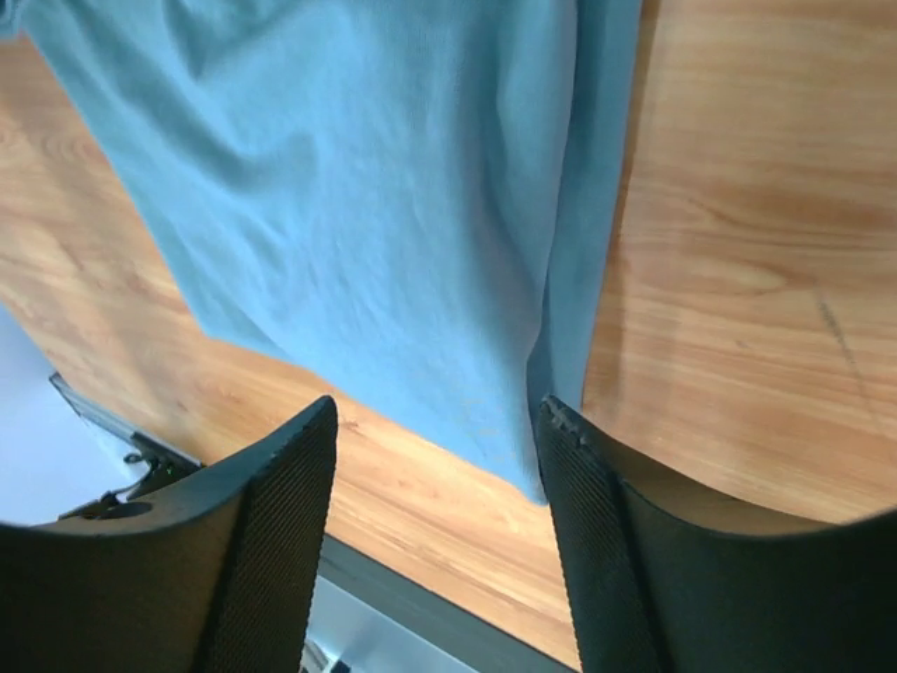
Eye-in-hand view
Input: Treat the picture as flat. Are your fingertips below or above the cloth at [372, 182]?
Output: below
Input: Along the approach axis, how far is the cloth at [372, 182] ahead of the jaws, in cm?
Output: approximately 5.9 centimetres
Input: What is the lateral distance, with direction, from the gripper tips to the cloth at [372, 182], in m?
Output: left by 0.020 metres
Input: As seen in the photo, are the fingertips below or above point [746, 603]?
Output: above
